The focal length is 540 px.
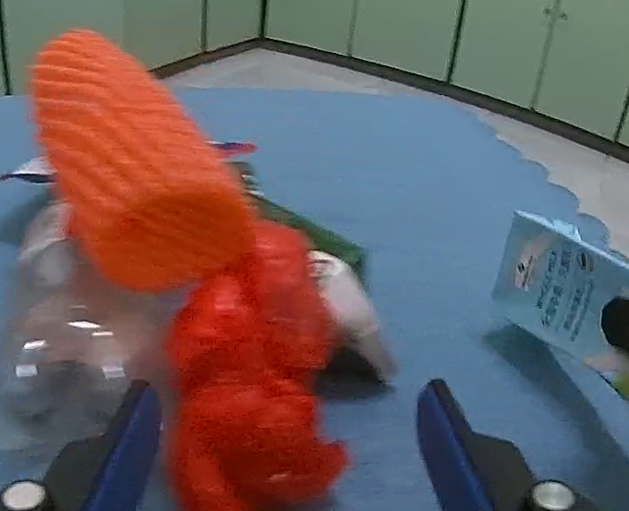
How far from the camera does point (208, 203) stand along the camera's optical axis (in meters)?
0.141

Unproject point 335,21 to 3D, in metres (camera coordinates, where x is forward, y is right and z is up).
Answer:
(2.205, 0.097, 1.014)

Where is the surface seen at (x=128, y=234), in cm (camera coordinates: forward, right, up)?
(13.6, -4.8, 0.5)

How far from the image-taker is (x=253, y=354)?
147mm

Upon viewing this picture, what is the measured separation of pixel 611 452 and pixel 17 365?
0.214 meters

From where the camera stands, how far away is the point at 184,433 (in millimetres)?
139

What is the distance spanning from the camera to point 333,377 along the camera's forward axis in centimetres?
21.0

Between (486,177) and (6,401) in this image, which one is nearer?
(6,401)

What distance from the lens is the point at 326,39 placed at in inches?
89.16

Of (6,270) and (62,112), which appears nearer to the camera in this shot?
(62,112)

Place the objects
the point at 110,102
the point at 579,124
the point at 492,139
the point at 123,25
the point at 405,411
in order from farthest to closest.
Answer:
1. the point at 579,124
2. the point at 123,25
3. the point at 492,139
4. the point at 405,411
5. the point at 110,102

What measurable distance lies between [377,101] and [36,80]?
1.056ft

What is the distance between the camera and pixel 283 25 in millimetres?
2335

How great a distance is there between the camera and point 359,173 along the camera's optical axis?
0.350 metres

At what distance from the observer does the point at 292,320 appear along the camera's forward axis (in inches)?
6.46

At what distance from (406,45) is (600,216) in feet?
3.579

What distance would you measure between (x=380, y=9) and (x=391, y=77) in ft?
0.988

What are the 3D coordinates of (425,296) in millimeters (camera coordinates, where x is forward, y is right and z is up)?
(256, 53, -19)

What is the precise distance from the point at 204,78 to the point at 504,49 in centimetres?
117.4

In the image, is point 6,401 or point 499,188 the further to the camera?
point 499,188

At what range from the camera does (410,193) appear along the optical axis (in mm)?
335

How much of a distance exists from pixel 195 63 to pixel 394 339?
82.96 inches

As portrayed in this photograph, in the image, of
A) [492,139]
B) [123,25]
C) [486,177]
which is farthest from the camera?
[123,25]
